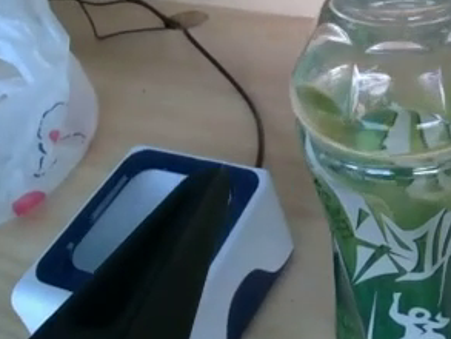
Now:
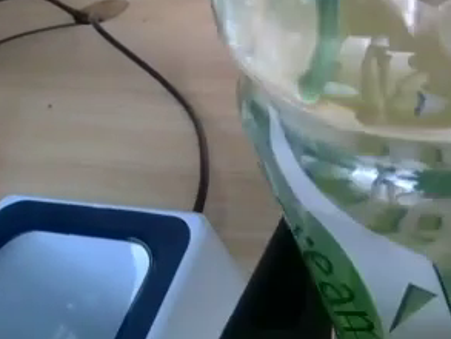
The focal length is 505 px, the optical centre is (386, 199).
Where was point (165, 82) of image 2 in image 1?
[234, 81]
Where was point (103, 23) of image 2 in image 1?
[190, 30]
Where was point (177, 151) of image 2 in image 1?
[240, 135]
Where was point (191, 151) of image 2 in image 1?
[250, 136]
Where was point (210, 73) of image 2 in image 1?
[270, 78]
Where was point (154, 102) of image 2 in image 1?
[225, 96]
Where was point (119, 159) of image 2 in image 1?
[195, 136]
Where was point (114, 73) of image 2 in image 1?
[195, 70]
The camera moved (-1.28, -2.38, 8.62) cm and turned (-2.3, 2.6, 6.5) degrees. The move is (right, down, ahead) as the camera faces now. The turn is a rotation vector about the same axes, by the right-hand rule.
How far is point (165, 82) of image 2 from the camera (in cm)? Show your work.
Same point in image 1: (234, 81)
Lens distortion: small
Corrected for the turn = (234, 81) rotated by (2.3, -2.6, -6.5) degrees = (193, 77)
Parallax in x = 193 − 165 = 28 px
Pixels from centre = 193 − 386 = -193 px
Depth = (focal length × move right − pixels from centre × move ahead) / parallax = (505 × (-1.28) − (-193) × 8.62) / 28 = (-646.4 − (-1663.66)) / 28 = 1017.26 / 28 = 36.3 cm
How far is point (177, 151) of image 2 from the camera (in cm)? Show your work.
Same point in image 1: (240, 135)
Lens distortion: small
Corrected for the turn = (240, 135) rotated by (2.3, -2.6, -6.5) degrees = (206, 132)
Parallax in x = 206 − 177 = 29 px
Pixels from centre = 206 − 386 = -180 px
Depth = (focal length × move right − pixels from centre × move ahead) / parallax = (505 × (-1.28) − (-180) × 8.62) / 29 = (-646.4 − (-1551.6)) / 29 = 905.2 / 29 = 31.2 cm
